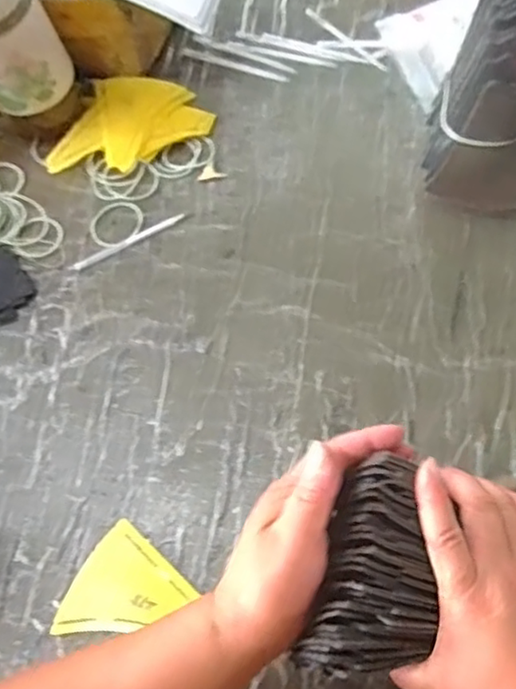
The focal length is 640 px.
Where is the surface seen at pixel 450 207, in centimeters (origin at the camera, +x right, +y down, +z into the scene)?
(16.9, -11.5, 55.7)

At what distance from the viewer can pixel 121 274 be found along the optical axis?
582mm

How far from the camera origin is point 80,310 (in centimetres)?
57.4

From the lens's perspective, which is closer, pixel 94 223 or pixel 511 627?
pixel 511 627

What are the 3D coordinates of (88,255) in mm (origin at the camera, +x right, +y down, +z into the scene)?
(-141, -70, 597)

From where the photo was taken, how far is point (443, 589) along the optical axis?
313mm

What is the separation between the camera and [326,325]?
531 mm

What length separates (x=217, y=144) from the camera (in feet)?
2.08

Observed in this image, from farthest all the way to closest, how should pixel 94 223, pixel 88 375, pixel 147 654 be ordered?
pixel 94 223 → pixel 88 375 → pixel 147 654

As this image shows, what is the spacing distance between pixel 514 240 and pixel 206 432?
302mm

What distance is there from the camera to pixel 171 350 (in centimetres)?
54.1

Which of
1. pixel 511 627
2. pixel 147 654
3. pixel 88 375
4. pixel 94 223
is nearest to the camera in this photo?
pixel 511 627

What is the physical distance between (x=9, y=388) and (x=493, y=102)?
428mm

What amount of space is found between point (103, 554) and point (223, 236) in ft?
0.93

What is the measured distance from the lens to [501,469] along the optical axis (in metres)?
0.45

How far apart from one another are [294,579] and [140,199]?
1.324ft

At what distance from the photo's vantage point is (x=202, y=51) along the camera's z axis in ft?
2.25

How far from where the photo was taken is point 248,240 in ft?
1.91

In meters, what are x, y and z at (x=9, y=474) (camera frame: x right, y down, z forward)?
(-0.185, 0.104, 0.513)

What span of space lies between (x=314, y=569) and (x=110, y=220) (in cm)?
39.7

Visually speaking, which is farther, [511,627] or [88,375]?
[88,375]

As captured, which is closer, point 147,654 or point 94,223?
point 147,654

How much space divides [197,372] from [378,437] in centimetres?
21.0
